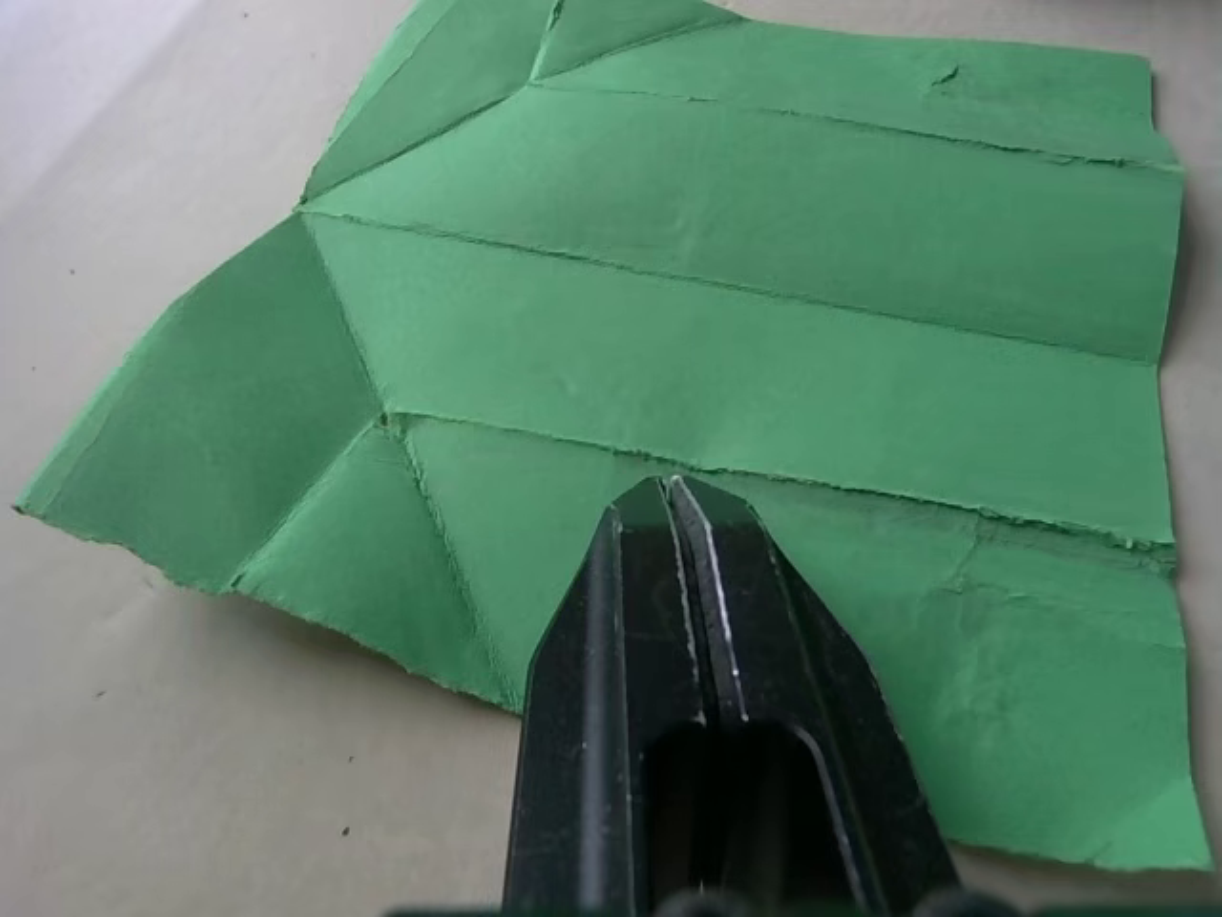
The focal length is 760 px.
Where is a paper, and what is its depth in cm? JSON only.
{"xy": [604, 243], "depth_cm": 12.4}
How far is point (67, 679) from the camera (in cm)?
9.9
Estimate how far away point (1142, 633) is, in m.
0.090
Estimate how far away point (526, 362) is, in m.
0.113
